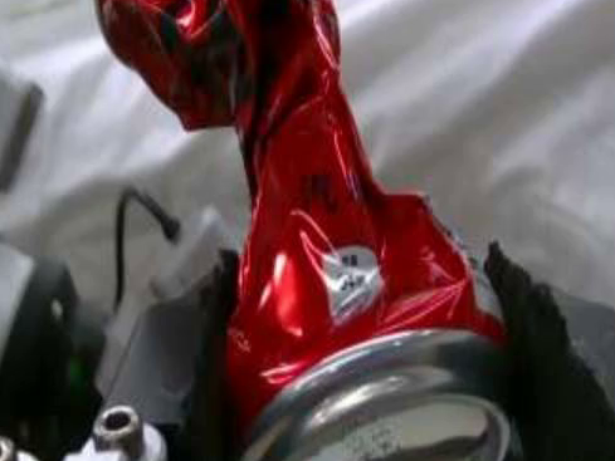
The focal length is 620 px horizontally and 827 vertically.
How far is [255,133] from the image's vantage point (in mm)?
132

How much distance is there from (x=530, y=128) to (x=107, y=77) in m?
0.356

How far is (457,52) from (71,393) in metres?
0.259

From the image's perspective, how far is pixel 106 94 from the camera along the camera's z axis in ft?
1.745

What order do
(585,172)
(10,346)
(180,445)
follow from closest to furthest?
(180,445)
(10,346)
(585,172)

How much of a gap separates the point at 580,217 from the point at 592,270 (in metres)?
0.023

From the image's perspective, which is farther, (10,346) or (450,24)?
(450,24)

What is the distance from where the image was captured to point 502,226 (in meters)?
0.364

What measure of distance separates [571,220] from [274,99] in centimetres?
26.3

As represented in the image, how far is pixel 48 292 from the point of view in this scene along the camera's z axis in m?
0.284

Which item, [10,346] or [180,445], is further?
[10,346]

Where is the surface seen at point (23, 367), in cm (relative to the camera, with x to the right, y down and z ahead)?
(-12.9, 4.7, 27.5)

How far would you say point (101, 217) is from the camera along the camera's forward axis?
0.499 m

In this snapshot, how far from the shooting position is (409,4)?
39.0 cm

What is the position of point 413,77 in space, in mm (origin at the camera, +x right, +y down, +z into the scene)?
(65, -70, 383)

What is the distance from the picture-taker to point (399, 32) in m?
0.390

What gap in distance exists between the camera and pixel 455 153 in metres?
0.371
